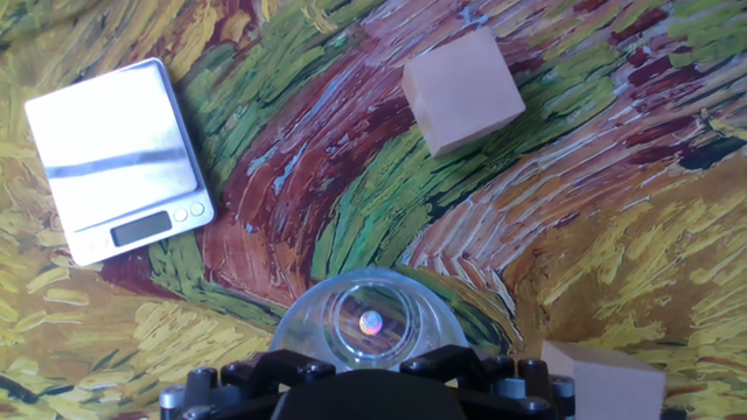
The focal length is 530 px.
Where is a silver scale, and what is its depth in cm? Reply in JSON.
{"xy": [131, 196], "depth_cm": 37.6}
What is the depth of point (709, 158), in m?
0.388
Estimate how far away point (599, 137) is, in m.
0.389
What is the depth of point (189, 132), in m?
0.388
